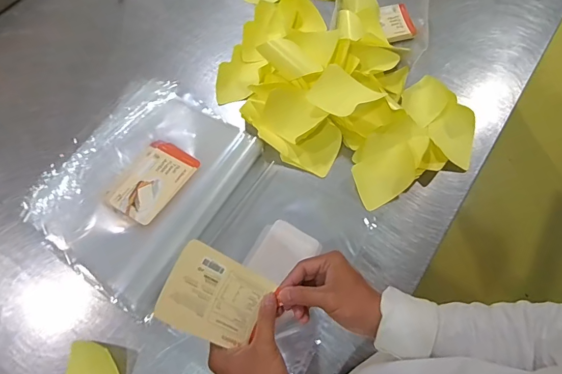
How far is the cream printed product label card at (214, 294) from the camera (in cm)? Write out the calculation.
Endpoints: (168, 275), (256, 321)
Physical size ≈ 10.7 cm
Size in pixels = √((256 - 168)² + (321 - 275)²) = 99 px
Focal length ≈ 370 px
Depth = focal length · physical size / size in pixels = 370 · 10.7 / 99 = 40.0 cm
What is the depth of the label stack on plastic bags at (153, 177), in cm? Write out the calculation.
Endpoints: (179, 148), (123, 214)
Physical size ≈ 14.6 cm
Size in pixels = √((179 - 123)² + (214 - 148)²) = 87 px
Depth = focal length · physical size / size in pixels = 370 · 14.6 / 87 = 62.1 cm
